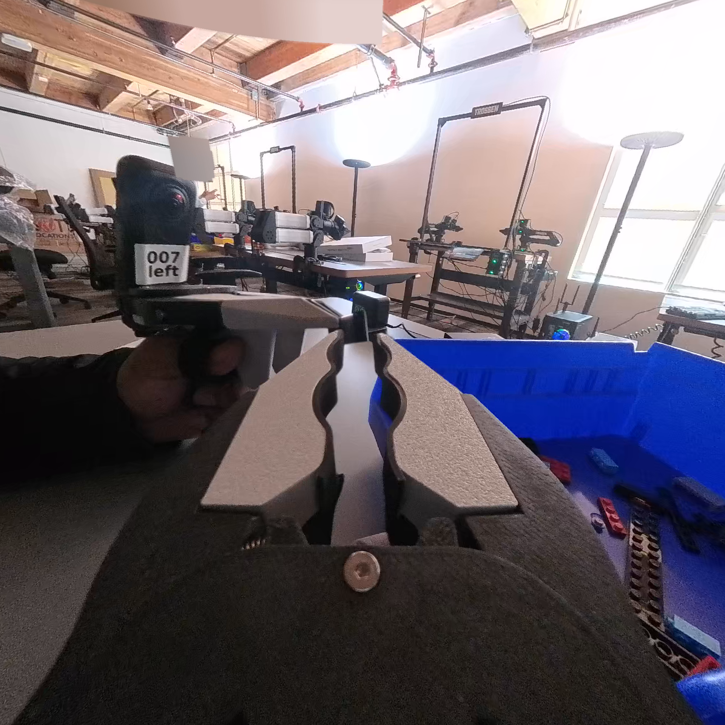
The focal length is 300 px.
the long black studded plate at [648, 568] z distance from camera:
18 centimetres.
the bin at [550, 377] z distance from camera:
29 centimetres.
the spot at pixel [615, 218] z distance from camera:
292 centimetres.
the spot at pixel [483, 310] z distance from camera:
298 centimetres.
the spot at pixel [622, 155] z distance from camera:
277 centimetres.
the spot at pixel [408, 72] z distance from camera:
365 centimetres.
